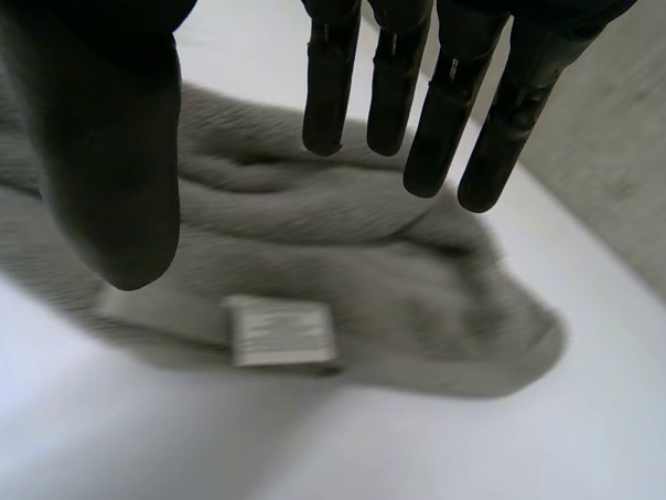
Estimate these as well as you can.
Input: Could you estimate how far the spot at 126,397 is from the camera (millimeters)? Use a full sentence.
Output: From the viewpoint of this photo, the spot at 126,397 is 195 mm away.
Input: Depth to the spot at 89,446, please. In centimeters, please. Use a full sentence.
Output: The camera sees the spot at 89,446 at a depth of 17.9 cm.
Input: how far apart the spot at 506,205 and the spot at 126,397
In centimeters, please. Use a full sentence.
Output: The 3D distance between the spot at 506,205 and the spot at 126,397 comes to 50.1 cm.
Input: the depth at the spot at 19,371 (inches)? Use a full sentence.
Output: The spot at 19,371 has a depth from the camera of 7.3 in.
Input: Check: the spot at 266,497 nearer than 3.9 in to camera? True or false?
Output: False.
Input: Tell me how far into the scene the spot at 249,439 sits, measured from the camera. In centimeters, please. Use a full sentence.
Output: The estimated depth of the spot at 249,439 from the camera is 20.4 cm.
